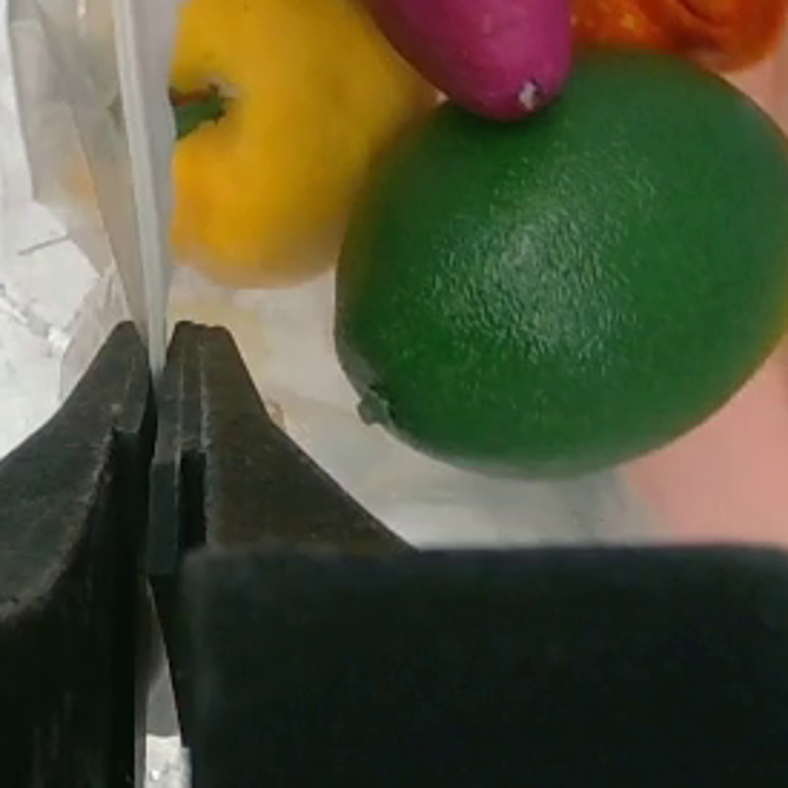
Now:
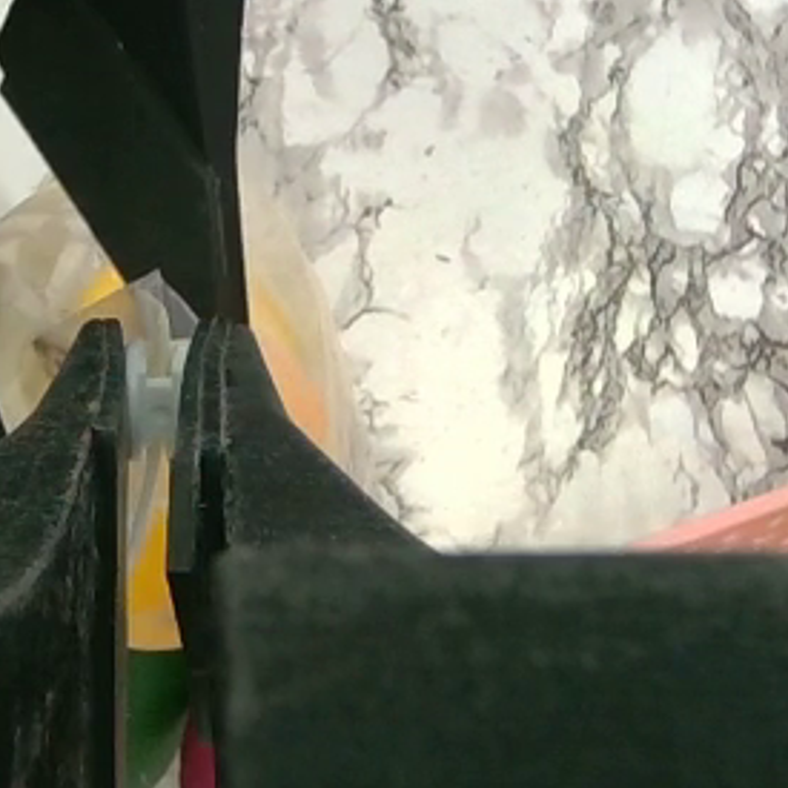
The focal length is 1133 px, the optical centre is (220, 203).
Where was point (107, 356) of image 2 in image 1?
on the gripper
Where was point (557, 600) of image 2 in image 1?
on the gripper
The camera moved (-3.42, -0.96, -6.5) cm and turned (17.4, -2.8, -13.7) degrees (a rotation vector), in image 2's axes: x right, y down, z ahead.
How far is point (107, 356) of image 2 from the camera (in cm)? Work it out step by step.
Match in image 1: it moves with the camera, so can't triangulate
Depth ≈ 12.7 cm
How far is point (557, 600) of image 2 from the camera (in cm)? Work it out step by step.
Match in image 1: it moves with the camera, so can't triangulate
Depth ≈ 3.3 cm
